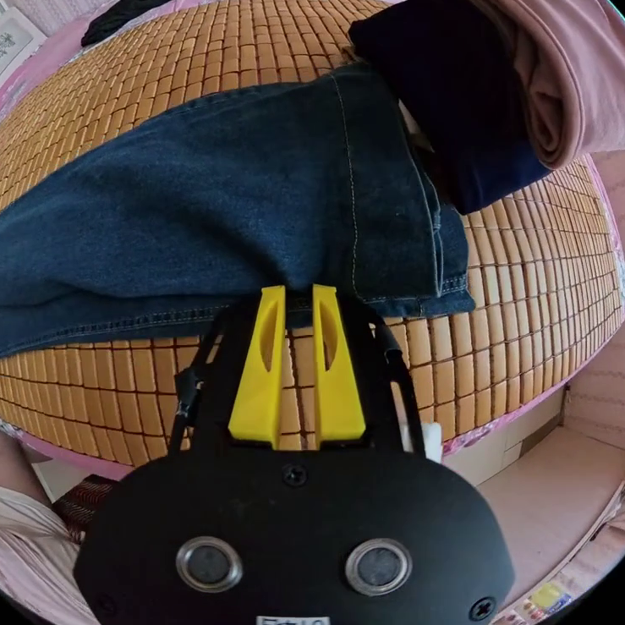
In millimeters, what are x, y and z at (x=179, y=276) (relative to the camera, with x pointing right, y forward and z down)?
(-92, 148, -24)

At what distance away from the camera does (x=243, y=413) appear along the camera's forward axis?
2.57 inches

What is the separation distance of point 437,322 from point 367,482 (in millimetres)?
186

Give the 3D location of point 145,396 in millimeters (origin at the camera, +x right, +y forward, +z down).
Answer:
(-148, 175, 79)

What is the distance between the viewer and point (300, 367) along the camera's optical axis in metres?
0.188

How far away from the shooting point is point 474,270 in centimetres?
20.4

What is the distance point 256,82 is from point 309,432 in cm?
38.0

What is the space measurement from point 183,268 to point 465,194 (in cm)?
24.6

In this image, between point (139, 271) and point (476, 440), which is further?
point (476, 440)

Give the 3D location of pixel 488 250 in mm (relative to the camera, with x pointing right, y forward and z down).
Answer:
(187, 207, -60)

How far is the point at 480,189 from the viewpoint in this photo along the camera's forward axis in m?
0.167

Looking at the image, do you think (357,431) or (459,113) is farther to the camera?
(459,113)

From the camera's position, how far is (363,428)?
2.49 inches

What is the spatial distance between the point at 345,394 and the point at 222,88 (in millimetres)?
336

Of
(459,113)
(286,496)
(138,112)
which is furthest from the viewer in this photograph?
(138,112)

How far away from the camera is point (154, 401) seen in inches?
6.91

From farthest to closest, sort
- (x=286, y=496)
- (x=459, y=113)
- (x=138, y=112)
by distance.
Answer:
(x=138, y=112)
(x=459, y=113)
(x=286, y=496)

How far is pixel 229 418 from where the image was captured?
0.209ft

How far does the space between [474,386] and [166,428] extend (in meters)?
0.292

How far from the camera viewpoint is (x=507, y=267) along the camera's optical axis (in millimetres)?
209

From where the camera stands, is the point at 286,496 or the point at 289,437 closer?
the point at 286,496

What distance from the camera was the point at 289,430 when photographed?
0.609 feet

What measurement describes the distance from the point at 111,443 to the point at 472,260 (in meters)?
0.409
